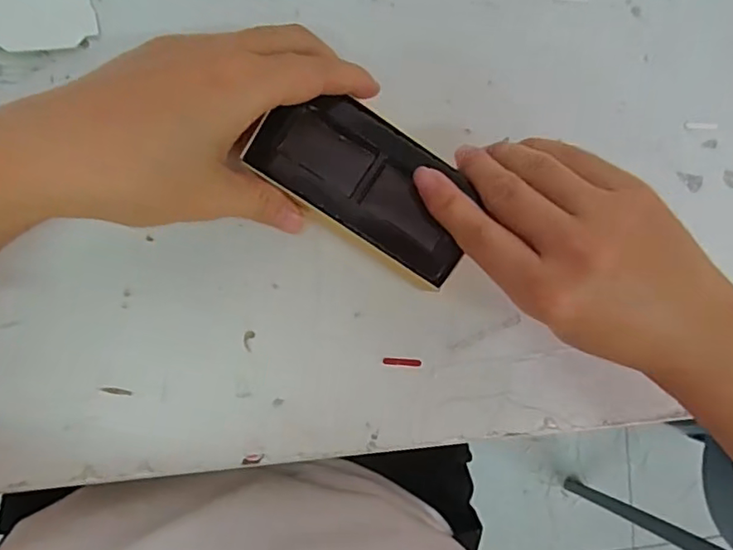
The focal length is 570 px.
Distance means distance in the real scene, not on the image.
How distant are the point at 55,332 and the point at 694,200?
1.058ft

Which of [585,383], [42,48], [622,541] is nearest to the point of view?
[42,48]

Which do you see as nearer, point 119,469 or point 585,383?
point 119,469

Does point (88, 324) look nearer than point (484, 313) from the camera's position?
Yes

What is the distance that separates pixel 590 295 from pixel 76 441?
22.5cm

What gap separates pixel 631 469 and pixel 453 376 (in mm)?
1012

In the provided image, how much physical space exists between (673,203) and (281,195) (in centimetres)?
20.6

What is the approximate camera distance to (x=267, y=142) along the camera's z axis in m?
0.241

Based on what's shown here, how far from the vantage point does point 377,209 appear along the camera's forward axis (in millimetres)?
251

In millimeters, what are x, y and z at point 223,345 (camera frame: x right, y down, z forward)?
(-66, 33, 265)

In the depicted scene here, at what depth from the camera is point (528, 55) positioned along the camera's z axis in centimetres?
28.9

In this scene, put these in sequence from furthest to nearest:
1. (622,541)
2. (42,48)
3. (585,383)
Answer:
(622,541) → (585,383) → (42,48)

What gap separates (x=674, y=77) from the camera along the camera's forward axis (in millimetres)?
300

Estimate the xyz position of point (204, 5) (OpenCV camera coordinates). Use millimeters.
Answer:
(-75, -125, 266)

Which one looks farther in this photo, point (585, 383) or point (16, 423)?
point (585, 383)

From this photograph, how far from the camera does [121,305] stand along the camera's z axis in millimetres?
259

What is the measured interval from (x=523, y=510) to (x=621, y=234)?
1.020m

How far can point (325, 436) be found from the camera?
273 millimetres

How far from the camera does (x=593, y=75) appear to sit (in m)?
0.292

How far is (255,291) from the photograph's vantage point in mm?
267

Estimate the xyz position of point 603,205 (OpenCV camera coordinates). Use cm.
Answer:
(8.6, -2.5, 20.8)

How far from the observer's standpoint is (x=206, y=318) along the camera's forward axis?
265 mm

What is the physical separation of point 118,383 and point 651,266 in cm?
22.8
